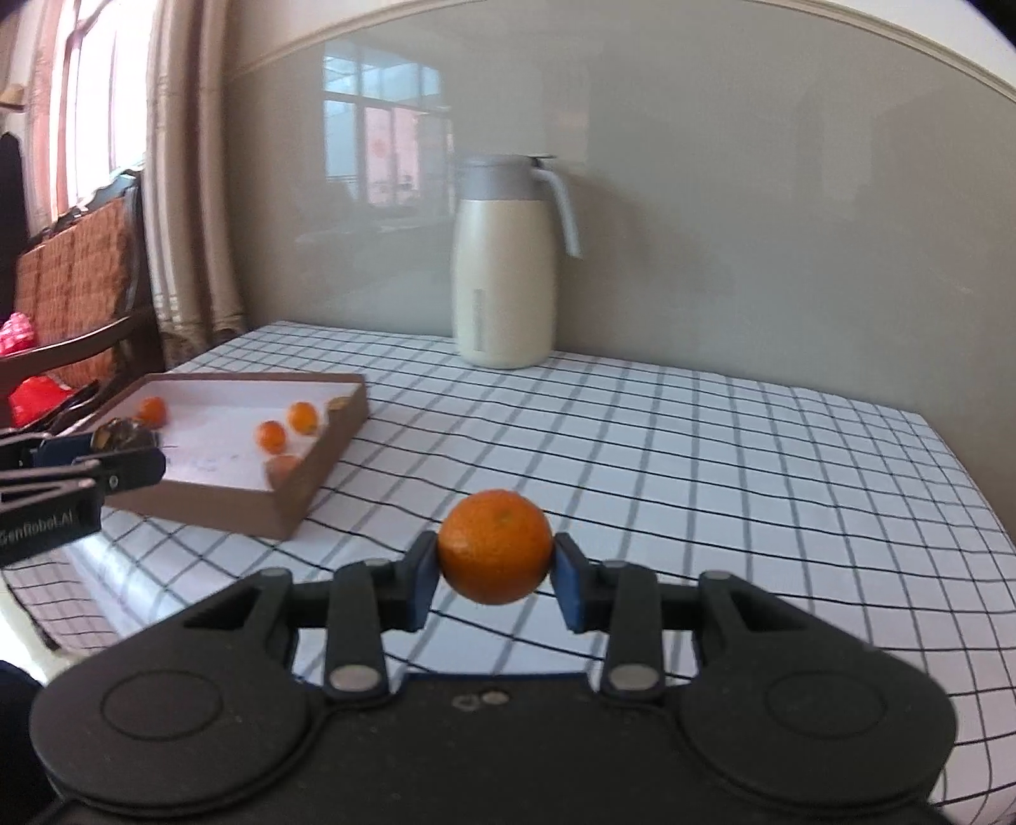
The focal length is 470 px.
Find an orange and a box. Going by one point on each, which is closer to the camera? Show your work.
Orange: pixel (495, 542), depth ~ 12.4 cm
Box: pixel (241, 505), depth ~ 30.4 cm
Depths: 12.4 < 30.4
Closer: orange
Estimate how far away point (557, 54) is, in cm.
48.4
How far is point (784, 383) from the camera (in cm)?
57.3
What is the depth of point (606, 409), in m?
0.507
